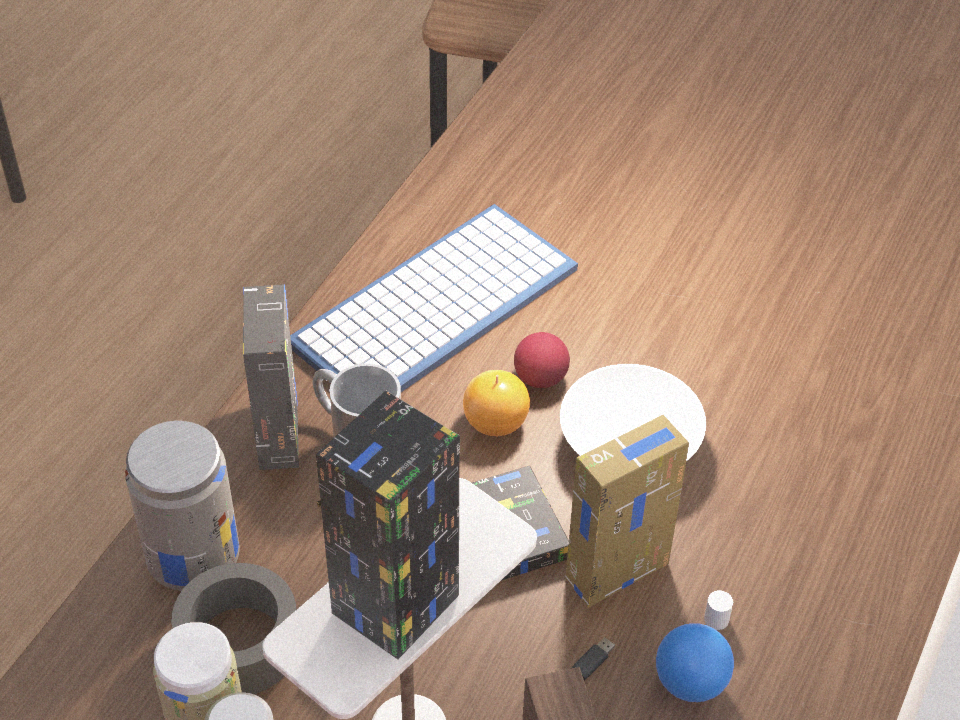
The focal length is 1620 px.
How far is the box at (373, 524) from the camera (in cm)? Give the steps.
Real span ≈ 9.6 cm
Opposite edges: (323, 524), (458, 524)
Apparent span = 458 - 323 = 135 px
Distance from the camera = focal length × real span / apparent span = 1620 × 9.6 / 135 = 115.2 cm
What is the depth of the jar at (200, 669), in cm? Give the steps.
Real span ≈ 6.2 cm
Opposite edges: (155, 679), (235, 663)
Apparent span = √((235 - 155)² + (679 - 663)²) = 82 px
Distance from the camera = focal length × real span / apparent span = 1620 × 6.2 / 82 = 122.5 cm
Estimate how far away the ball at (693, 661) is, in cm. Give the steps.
Real span ≈ 6.6 cm
Opposite edges: (667, 635), (722, 690)
Apparent span = √((722 - 667)² + (690 - 635)²) = 78 px
Distance from the camera = focal length × real span / apparent span = 1620 × 6.6 / 78 = 137.1 cm
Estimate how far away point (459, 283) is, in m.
1.723
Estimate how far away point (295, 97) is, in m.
3.156
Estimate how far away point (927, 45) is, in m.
2.040
